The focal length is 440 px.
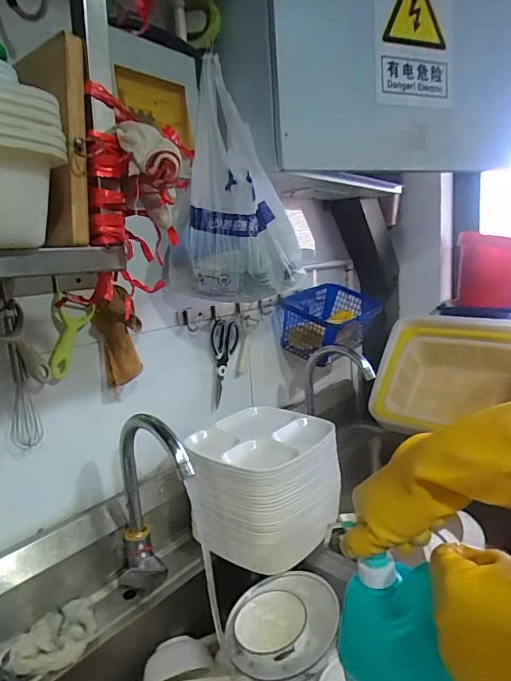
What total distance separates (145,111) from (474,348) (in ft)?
3.240

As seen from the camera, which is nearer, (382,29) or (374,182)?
(382,29)

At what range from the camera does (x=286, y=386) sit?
1.203 metres

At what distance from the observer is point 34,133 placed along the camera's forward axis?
1.119ft

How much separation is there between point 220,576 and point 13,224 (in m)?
0.755

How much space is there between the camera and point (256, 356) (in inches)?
44.60

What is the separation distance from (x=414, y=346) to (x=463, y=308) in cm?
18.3

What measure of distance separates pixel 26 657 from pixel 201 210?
2.344ft

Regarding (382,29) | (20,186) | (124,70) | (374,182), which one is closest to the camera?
(20,186)

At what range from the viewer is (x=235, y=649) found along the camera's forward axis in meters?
0.646

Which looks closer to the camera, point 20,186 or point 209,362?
point 20,186

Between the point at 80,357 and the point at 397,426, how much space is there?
85.0cm

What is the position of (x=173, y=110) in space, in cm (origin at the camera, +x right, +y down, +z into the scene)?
(-14.4, -40.3, 76.2)

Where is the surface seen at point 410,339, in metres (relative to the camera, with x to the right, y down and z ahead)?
(0.455, -0.002, 1.275)

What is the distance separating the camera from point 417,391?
4.015ft

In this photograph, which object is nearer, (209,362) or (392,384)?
(209,362)

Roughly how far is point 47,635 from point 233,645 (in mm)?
266

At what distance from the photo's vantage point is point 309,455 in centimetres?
76.1

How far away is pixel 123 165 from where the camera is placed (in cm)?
42.1

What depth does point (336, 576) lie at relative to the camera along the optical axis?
74.5 cm

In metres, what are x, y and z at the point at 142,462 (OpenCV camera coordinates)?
(-0.220, 0.239, 0.854)

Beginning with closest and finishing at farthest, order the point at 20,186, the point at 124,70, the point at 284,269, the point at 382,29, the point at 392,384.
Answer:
the point at 20,186 → the point at 124,70 → the point at 284,269 → the point at 382,29 → the point at 392,384

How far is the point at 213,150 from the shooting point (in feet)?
2.544
